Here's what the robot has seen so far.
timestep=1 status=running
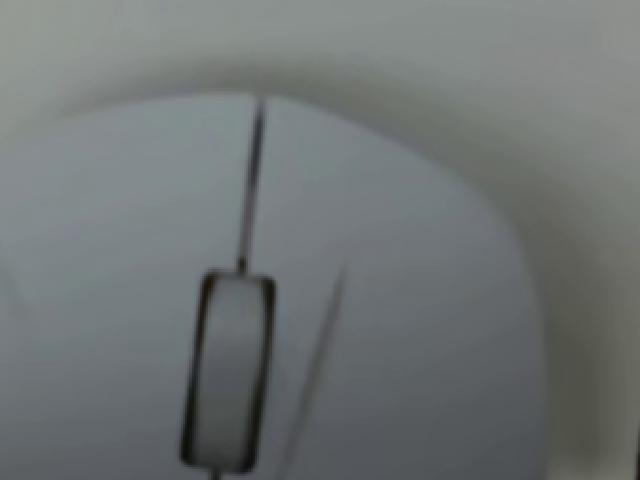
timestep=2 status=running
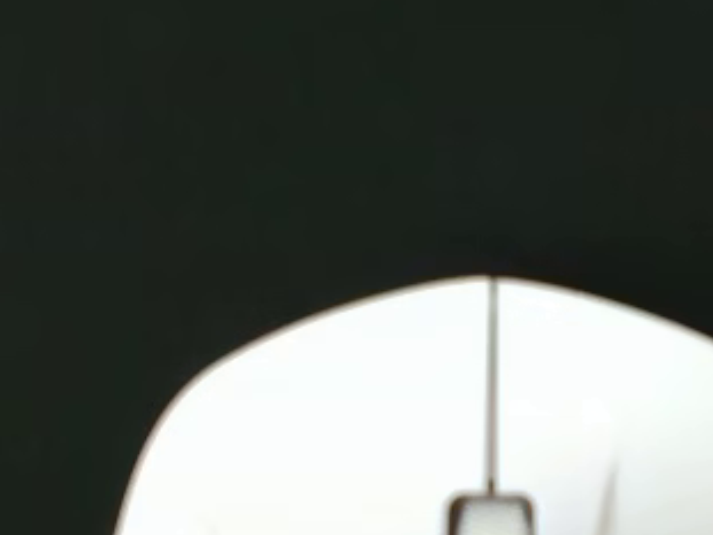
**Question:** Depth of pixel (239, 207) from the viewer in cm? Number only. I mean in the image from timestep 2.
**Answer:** 12.7

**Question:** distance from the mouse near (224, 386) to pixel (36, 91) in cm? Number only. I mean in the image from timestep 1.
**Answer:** 3.7

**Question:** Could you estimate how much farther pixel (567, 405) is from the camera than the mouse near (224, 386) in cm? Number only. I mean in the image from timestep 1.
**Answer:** 3.0

